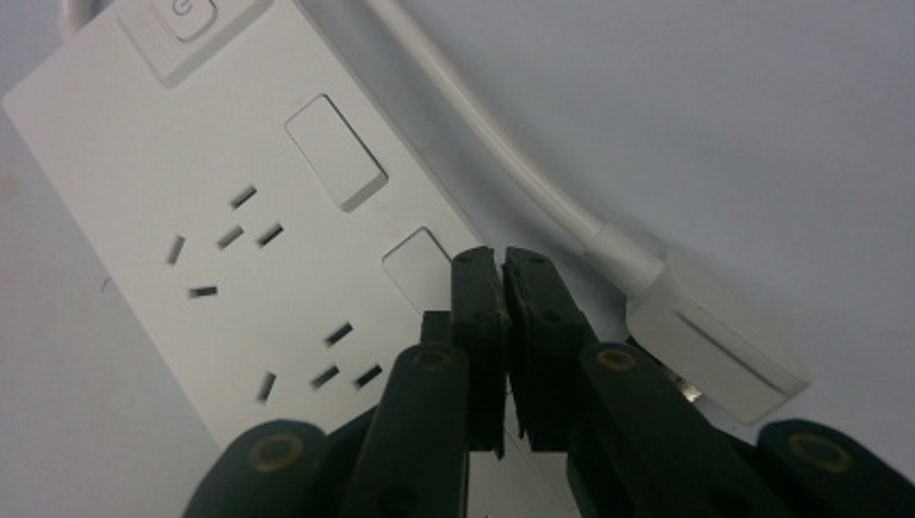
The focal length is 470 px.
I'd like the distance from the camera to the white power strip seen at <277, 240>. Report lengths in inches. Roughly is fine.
5 inches

